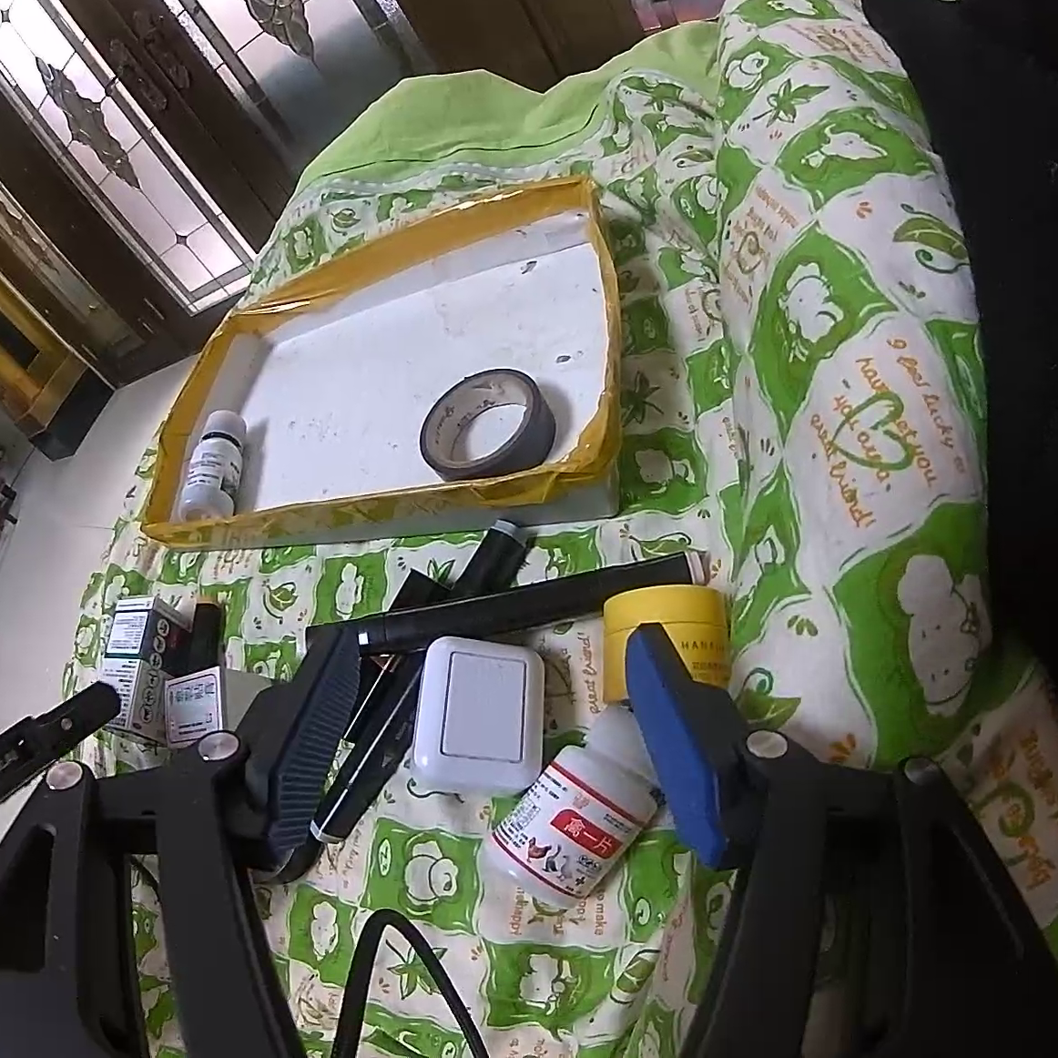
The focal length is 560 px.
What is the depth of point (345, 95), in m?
1.011
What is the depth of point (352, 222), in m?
0.386
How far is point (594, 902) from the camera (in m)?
0.136
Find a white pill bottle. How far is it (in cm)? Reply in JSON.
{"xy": [588, 805], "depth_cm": 13.5}
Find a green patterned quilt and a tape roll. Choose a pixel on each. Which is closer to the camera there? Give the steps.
Green patterned quilt: pixel (806, 390), depth ≈ 10.5 cm
Tape roll: pixel (503, 385), depth ≈ 25.4 cm
Compare the depths: 10.5 < 25.4
Answer: green patterned quilt
